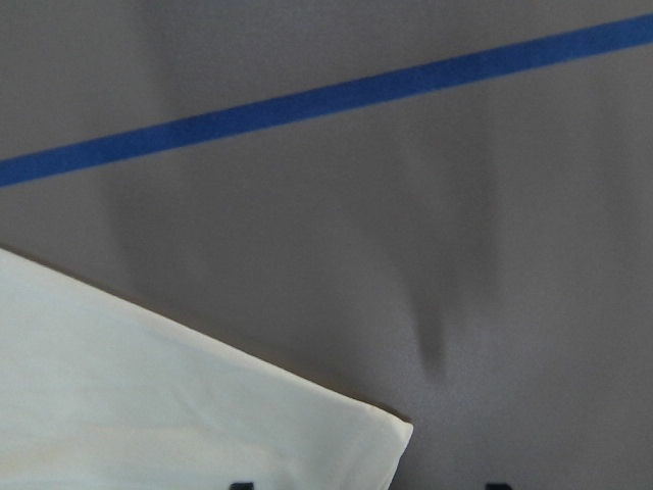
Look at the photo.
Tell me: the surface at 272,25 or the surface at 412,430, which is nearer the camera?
The surface at 272,25.

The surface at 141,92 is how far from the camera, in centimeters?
Approximately 17.8 cm.

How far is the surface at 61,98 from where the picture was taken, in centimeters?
Approximately 17.9 cm.

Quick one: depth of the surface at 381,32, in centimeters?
Approximately 17.1 cm.

